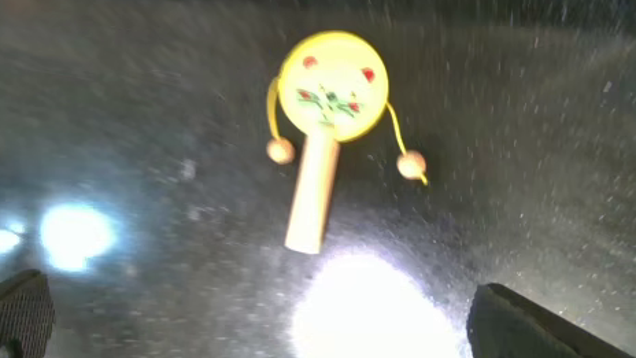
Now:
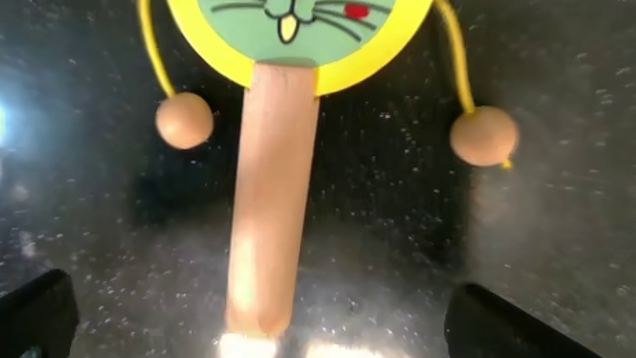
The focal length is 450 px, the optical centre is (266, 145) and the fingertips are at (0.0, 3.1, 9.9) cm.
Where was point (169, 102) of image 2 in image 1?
[275, 141]
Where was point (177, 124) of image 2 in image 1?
[278, 149]
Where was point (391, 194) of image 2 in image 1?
[373, 195]
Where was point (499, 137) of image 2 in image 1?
[417, 163]
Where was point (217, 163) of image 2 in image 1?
[292, 176]
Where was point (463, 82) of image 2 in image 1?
[400, 140]
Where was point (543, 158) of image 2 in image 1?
[446, 182]
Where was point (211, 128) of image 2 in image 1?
[292, 156]
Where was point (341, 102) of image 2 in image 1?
[350, 150]
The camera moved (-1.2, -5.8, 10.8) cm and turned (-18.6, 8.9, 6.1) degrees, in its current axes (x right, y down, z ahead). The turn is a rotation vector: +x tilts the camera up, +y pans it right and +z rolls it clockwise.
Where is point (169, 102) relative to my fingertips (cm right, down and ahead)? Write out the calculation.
Same point in image 1: (275, 141)
Lens distortion: small
Corrected for the turn = (275, 141) rotated by (18.6, -8.9, -6.1) degrees = (194, -9)
Shift in y = -9 - 102 = -111 px
Pixels from centre = -9 - 145 = -154 px
Depth = (focal length × move down - pixels from centre × move ahead) / shift = (450 × (-5.8) - (-154) × 10.8) / (-111) = (-2610 - (-1663.2)) / (-111) = -946.8 / (-111) = 8.5 cm
Right of the camera = (x - centre x) × depth / focal length = (169 - 266) × 8.5 / 450 = -1.8 cm
Down from the camera = (y - centre y) × depth / focal length = (102 - 145) × 8.5 / 450 = -0.8 cm
Offset = (right, down, depth) - fingertips = (-1.8, -0.8, 8.5) - (0.0, 3.1, 9.9) = (-1.8, -3.9, -1.4) cm
Between the fingers? no
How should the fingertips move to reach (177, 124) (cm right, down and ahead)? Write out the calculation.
Same point in image 1: (278, 149)
Lens distortion: small
Corrected for the turn = (278, 149) rotated by (18.6, -8.9, -6.1) degrees = (198, 0)
Shift in y = 0 - 124 = -124 px
Pixels from centre = 0 - 145 = -145 px
Depth = (focal length × move down - pixels from centre × move ahead) / shift = (450 × (-5.8) - (-145) × 10.8) / (-124) = (-2610 - (-1566)) / (-124) = -1044 / (-124) = 8.4 cm
Right of the camera = (x - centre x) × depth / focal length = (177 - 266) × 8.4 / 450 = -1.7 cm
Down from the camera = (y - centre y) × depth / focal length = (124 - 145) × 8.4 / 450 = -0.4 cm
Offset = (right, down, depth) - fingertips = (-1.7, -0.4, 8.4) - (0.0, 3.1, 9.9) = (-1.7, -3.5, -1.5) cm
Between the fingers? no
